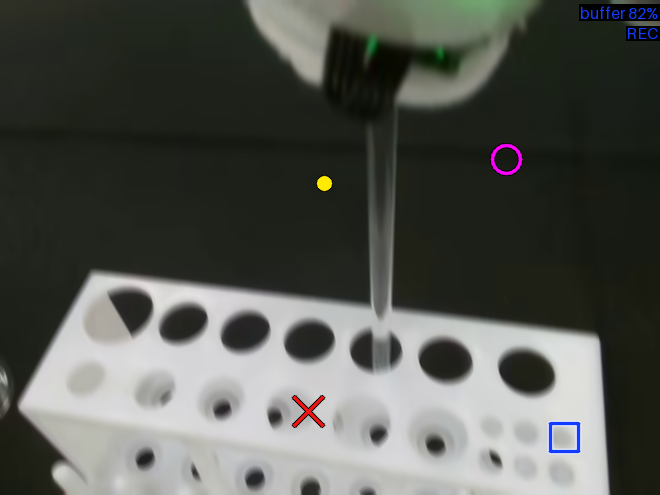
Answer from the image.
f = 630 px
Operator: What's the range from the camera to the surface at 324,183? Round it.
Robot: 46 cm
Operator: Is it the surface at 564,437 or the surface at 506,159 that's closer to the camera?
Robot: the surface at 564,437
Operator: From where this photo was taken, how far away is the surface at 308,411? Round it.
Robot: 25 cm
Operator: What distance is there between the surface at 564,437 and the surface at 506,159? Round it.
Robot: 27 cm
